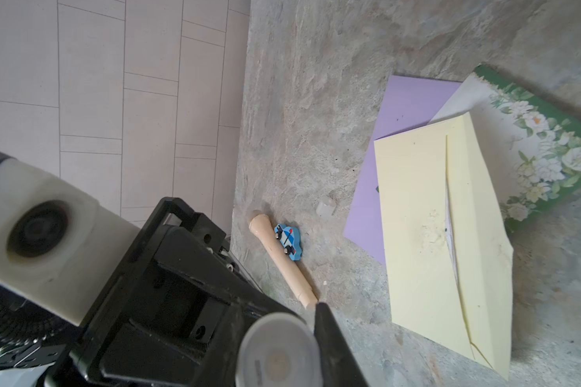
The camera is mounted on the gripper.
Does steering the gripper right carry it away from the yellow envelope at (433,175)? Nope
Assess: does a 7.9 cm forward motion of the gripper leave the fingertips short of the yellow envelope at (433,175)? Yep
